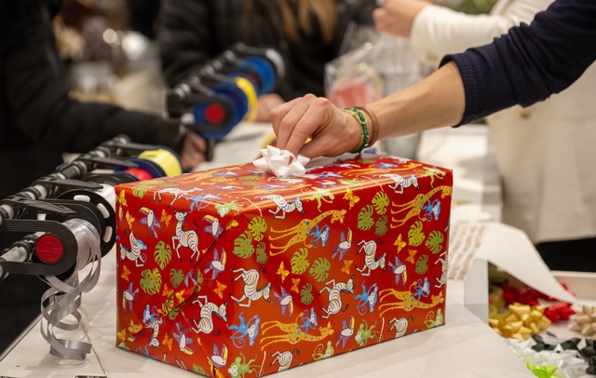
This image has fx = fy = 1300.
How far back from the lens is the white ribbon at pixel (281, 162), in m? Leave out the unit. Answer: 1.73
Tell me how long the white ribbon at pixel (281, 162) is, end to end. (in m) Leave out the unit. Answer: 0.07
